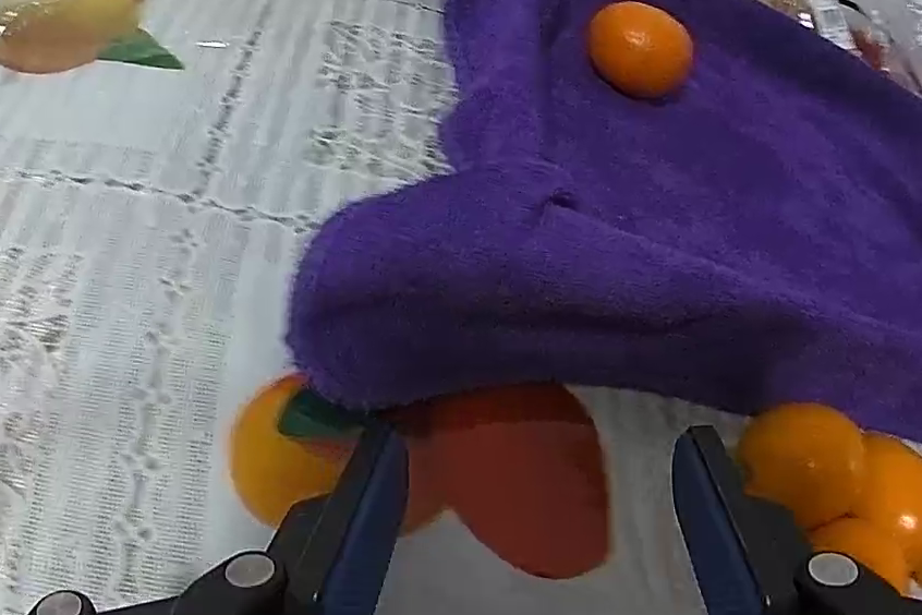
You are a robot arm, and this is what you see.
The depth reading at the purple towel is 9 in.
